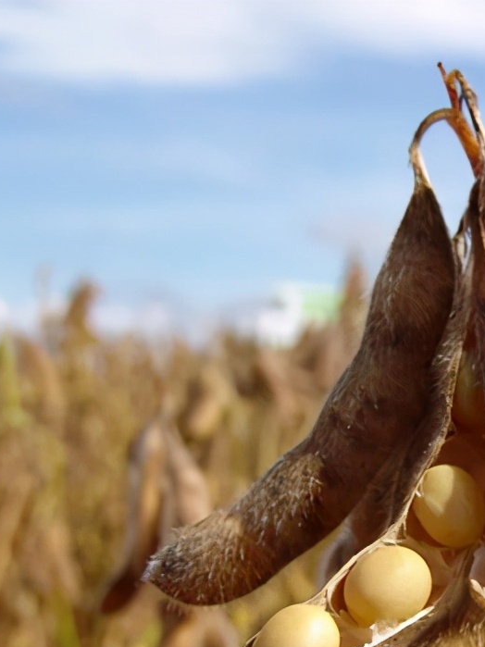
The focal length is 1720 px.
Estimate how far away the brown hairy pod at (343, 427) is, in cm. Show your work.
Endpoints: (443, 216), (173, 598)
Actual span ~ 4.0 cm
Span in pixels = sqrt((443 - 173)**2 + (598 - 216)**2) = 468 px
Distance = focal length * actual span / span in pixels = 1720 * 4.0 / 468 = 14.7 cm
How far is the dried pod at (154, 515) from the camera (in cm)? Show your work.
Endpoints: (156, 419), (118, 611)
Actual span ~ 2.7 cm
Span in pixels = sqrt((156 - 118)**2 + (611 - 419)**2) = 196 px
Distance = focal length * actual span / span in pixels = 1720 * 2.7 / 196 = 23.7 cm
